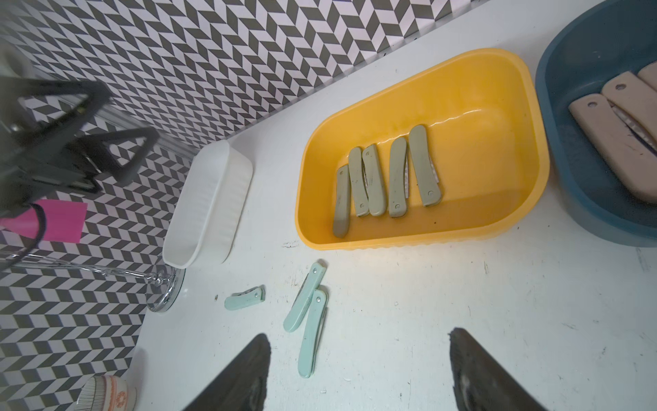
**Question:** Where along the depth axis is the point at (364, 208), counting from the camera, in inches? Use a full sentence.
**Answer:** From where the picture was taken, the point at (364, 208) is about 12 in away.

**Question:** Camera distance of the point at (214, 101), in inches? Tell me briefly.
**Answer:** The depth of the point at (214, 101) is 22 in.

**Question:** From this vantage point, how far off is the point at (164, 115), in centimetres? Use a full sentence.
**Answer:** Looking through the camera, the point at (164, 115) is about 64 cm away.

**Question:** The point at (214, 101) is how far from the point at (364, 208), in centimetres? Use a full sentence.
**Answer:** A straight line from the point at (364, 208) to the point at (214, 101) would be 50 cm long.

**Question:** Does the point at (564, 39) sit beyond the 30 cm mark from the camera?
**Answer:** no

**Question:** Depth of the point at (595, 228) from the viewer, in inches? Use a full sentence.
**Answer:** The point at (595, 228) appears at a camera distance of 6 in.

